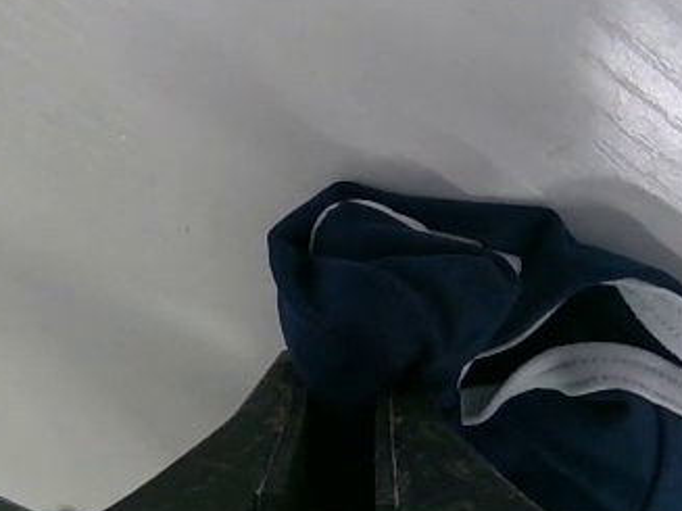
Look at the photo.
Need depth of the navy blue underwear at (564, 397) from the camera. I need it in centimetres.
14.8
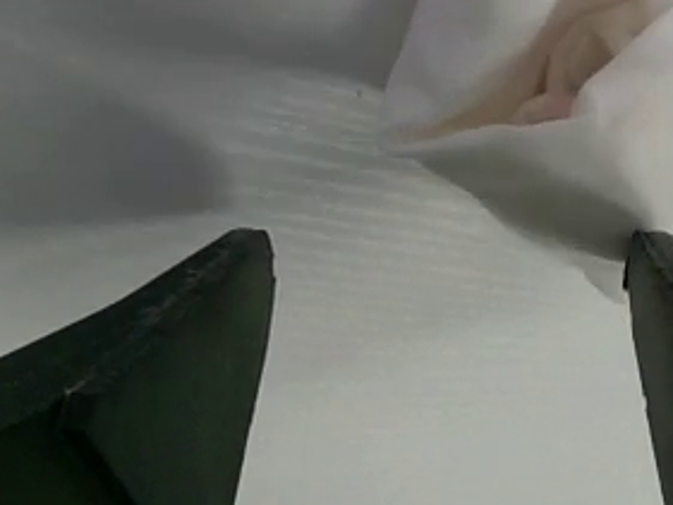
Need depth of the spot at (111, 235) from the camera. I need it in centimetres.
16.1
